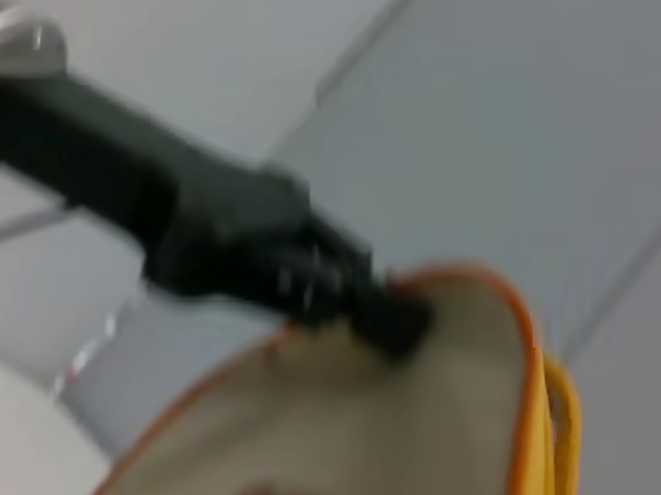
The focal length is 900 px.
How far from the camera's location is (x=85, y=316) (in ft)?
3.069

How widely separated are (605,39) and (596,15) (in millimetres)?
28

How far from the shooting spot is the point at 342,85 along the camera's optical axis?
2.862ft

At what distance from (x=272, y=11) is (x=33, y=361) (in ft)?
1.369

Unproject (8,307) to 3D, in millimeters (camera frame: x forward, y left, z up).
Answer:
(881, 308, -58)

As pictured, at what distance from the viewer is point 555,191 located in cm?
72.7

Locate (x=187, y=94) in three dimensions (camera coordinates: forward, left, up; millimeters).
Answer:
(821, 130, 139)

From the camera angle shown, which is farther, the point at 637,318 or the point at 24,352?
the point at 24,352

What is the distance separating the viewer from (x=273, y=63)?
0.847 meters

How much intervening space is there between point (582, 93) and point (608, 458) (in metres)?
0.302

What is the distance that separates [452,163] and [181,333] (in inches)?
12.84

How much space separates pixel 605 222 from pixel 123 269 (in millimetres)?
486

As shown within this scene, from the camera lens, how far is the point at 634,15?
2.493 feet

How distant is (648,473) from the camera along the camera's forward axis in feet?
2.024

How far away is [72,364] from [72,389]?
0.084ft

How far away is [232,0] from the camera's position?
0.792m

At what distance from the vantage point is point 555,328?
26.75 inches

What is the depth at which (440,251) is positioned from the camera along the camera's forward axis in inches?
29.76

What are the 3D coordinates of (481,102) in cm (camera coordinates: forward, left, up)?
(79.5, -13.3, 12.9)
